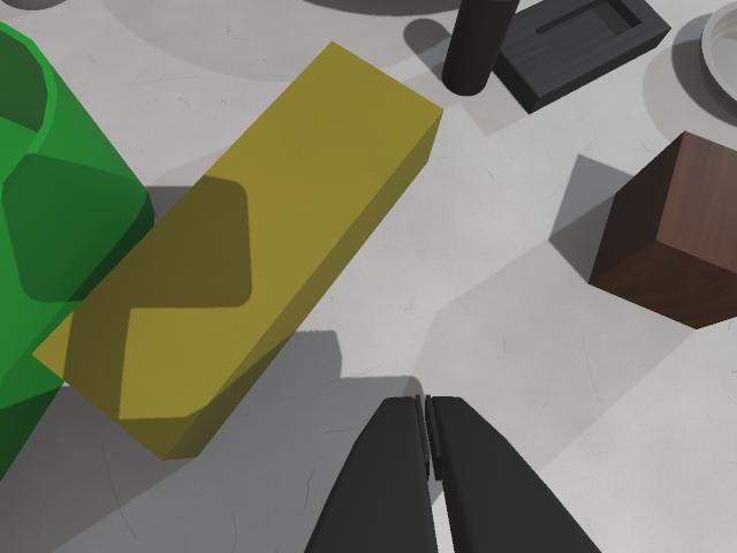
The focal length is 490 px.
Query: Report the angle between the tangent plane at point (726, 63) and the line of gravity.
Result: about 90 deg
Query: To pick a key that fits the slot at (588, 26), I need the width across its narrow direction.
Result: about 2 cm
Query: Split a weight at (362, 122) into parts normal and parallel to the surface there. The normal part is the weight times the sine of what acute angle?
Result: about 90 deg
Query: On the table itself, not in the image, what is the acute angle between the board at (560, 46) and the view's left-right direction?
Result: about 32 deg
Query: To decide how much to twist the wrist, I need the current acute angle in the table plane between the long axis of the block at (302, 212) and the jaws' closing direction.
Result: about 54 deg
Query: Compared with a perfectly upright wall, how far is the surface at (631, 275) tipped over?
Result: about 0 deg
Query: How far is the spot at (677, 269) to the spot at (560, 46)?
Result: about 12 cm
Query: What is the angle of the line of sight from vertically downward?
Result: about 19 deg
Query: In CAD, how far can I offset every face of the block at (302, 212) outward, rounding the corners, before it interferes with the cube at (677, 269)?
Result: about 8 cm
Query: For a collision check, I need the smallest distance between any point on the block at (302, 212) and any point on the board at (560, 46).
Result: about 5 cm
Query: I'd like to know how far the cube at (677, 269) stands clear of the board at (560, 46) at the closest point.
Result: about 5 cm
